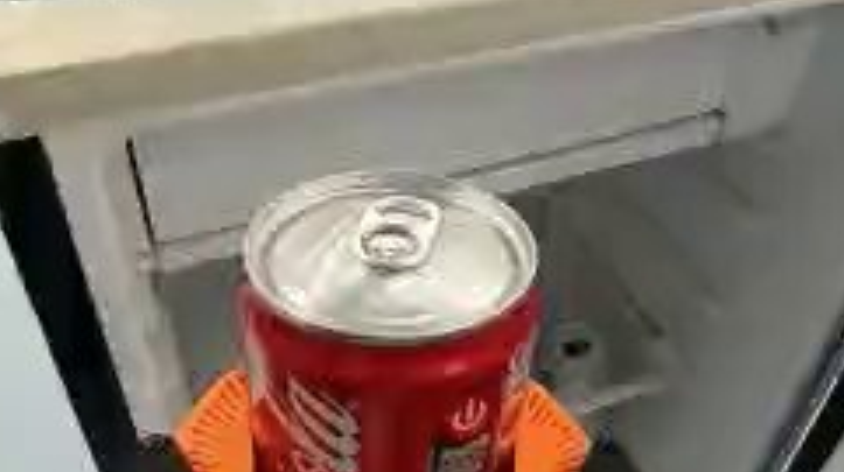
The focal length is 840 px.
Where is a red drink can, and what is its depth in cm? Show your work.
Pixel: (386, 302)
Endpoints: (253, 423), (513, 423)
Apparent size = 513 − 253 = 260 px
Actual size ≈ 5.1 cm
Distance = focal length × actual size ÷ apparent size = 840 × 5.1 ÷ 260 = 16.5 cm
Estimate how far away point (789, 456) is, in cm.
59.2
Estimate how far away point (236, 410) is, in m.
0.191
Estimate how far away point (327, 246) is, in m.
0.165
